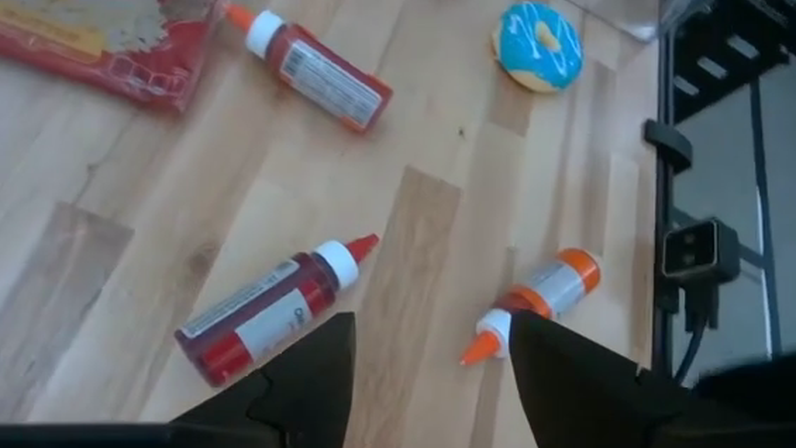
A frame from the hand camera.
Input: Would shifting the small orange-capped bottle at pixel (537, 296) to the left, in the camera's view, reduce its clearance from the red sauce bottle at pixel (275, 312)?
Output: yes
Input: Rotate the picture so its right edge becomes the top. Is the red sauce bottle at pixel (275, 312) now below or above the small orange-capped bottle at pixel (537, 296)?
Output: below
